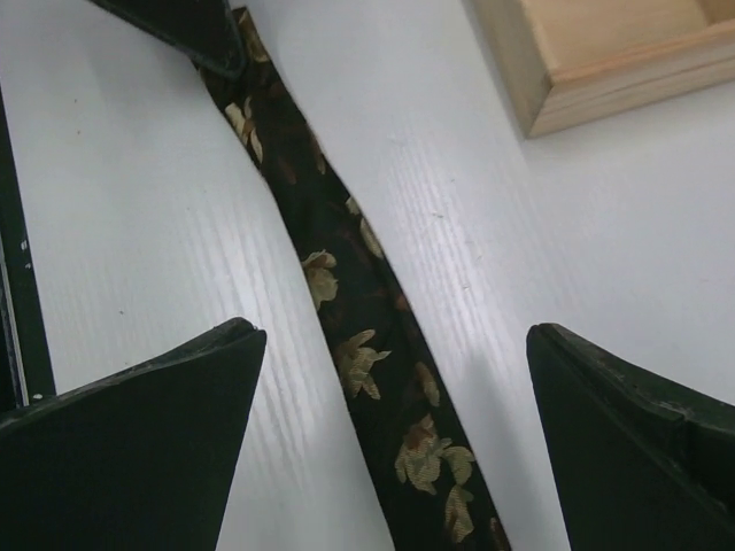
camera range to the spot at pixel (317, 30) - 0.261 m
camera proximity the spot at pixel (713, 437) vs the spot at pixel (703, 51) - The spot at pixel (713, 437)
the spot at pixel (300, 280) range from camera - 0.235 m
